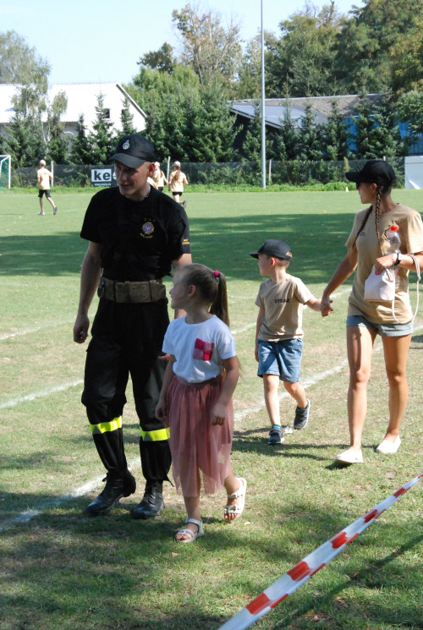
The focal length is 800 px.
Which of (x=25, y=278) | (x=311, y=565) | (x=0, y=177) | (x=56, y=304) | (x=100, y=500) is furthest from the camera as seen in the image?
(x=0, y=177)

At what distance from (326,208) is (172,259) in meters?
27.1

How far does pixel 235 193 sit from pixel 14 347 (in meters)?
40.3

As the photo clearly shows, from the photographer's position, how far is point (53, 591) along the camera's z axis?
3.67 metres

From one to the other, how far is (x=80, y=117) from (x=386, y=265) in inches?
2296

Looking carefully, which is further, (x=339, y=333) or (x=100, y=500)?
(x=339, y=333)

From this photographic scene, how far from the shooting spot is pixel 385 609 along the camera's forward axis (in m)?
3.51

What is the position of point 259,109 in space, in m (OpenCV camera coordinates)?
(3.54, -15.21, 59.44)

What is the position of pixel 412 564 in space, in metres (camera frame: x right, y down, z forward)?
(0.99, 1.23, 3.97)

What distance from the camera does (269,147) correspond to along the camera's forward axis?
57048 mm

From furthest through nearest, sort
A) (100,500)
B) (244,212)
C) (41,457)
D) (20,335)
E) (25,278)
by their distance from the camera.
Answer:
(244,212)
(25,278)
(20,335)
(41,457)
(100,500)

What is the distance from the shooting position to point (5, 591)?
12.0ft

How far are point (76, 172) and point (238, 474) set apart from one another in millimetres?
52424

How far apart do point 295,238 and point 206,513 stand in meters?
15.5

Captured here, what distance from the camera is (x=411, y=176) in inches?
1923

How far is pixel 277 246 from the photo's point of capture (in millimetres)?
6002

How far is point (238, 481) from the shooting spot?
4589 millimetres

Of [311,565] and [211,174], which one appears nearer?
[311,565]

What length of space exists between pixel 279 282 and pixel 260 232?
15.1m

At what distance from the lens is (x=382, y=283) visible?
17.4ft

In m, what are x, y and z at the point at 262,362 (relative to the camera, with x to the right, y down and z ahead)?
(0.39, 0.36, 6.15)

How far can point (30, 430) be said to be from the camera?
20.3 feet
